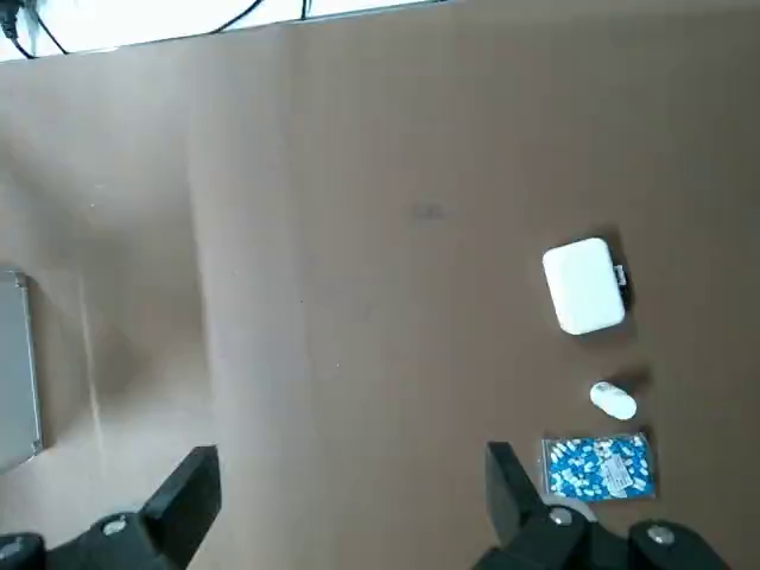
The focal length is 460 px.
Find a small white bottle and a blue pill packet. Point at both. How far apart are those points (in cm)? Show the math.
Small white bottle: at (608, 397), depth ≈ 54.6 cm
Blue pill packet: at (591, 469), depth ≈ 57.7 cm
Offset in the image plane ≈ 9.9 cm
Depth offset = 57.7 − 54.6 = 3.1 cm
Total distance = √(offset in the image plane² + depth offset²) = √(9.9² + 3.1²) = 10.4 cm
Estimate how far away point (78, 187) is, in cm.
60.4
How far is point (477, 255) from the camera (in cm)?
58.6
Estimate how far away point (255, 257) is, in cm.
59.7
